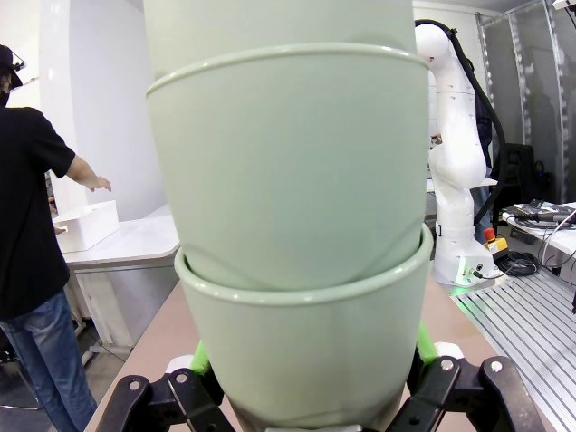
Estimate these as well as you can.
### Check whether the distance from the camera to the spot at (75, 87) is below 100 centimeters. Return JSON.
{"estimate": false}

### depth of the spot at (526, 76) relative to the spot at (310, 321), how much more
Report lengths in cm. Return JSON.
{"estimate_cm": 266.5}

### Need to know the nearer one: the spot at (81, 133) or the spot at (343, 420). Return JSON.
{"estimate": "spot at (343, 420)"}

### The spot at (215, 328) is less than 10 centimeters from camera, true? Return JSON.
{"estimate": true}

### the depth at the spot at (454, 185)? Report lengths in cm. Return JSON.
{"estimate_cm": 79.1}

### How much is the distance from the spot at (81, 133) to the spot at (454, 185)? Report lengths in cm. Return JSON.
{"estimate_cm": 199.7}

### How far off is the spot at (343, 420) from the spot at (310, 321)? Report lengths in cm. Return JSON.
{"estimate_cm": 4.3}

